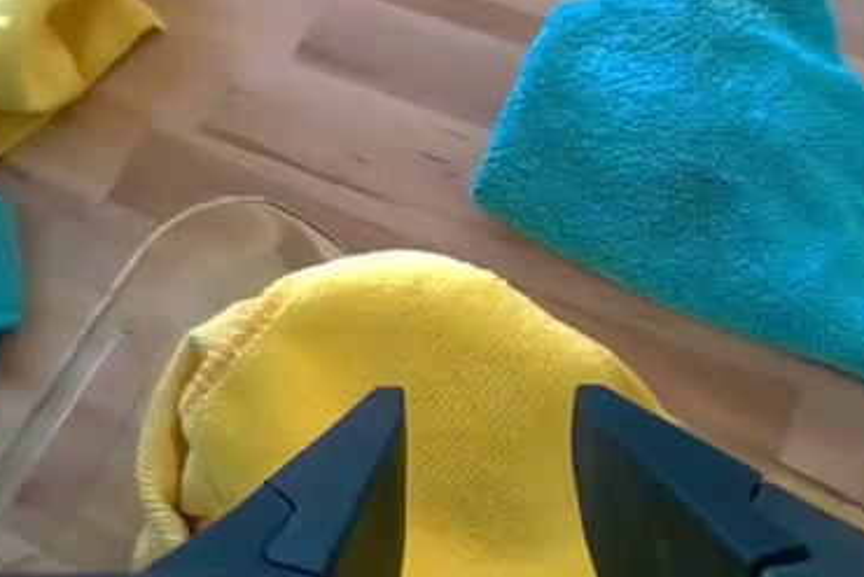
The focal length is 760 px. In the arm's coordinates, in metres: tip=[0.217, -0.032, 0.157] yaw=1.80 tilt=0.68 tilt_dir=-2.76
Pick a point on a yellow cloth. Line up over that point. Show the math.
Yellow cloth: pixel (437, 402)
Going straight down, the gripper lands at: (509, 462)
Error right in the picture ≈ -0.015 m
Error up in the picture ≈ 0.013 m
Picture right, in the arm's axes = (cos(yaw), sin(yaw)) = (cos(1.80), sin(1.80)) = (-0.227, 0.974)
Picture up, in the arm's axes = (-sin(yaw), cos(yaw)) = (-0.974, -0.227)
Move = error right × picture right + error up × picture up = -0.015 × (-0.227, 0.974) + 0.013 × (-0.974, -0.227) = (-0.009, -0.018) m
Goal = tip + move = (0.217, -0.032) + (-0.009, -0.018) = (0.208, -0.050) m
Length of the move = √((-0.009)² + (-0.018)²) = 0.02012 m
Already lined up (within 0.02 m)? 0.02012 ≥ 0.02, so no
